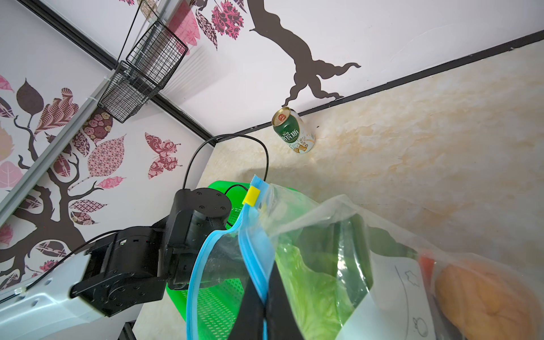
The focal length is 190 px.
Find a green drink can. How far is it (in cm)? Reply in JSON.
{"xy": [288, 124], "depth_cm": 43.4}
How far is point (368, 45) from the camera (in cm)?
42.4
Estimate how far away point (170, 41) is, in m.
0.54
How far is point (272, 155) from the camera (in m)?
0.59
